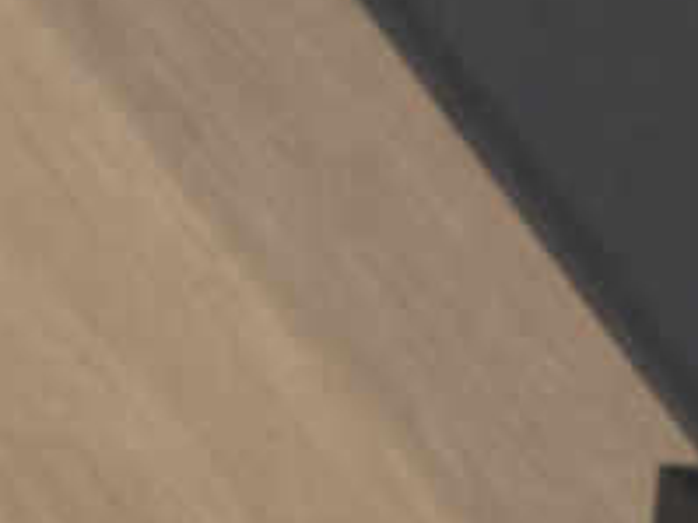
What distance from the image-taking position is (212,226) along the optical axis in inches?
39.22

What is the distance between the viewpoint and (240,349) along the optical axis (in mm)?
1032

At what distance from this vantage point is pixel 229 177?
98.6 cm

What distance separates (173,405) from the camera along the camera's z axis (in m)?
1.038

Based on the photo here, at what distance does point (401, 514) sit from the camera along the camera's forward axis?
3.609ft
